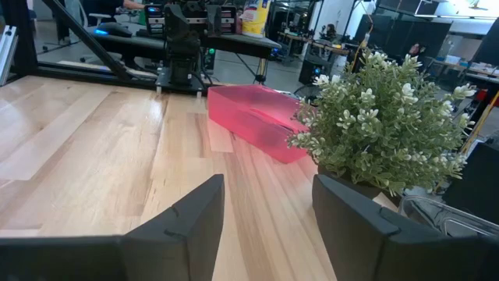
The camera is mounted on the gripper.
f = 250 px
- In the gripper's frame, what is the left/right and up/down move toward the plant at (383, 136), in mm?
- 116mm right / 21mm down.
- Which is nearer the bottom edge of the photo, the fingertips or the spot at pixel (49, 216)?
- The spot at pixel (49, 216).
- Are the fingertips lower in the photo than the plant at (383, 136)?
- Yes.
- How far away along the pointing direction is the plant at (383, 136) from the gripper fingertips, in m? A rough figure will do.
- 0.12m.
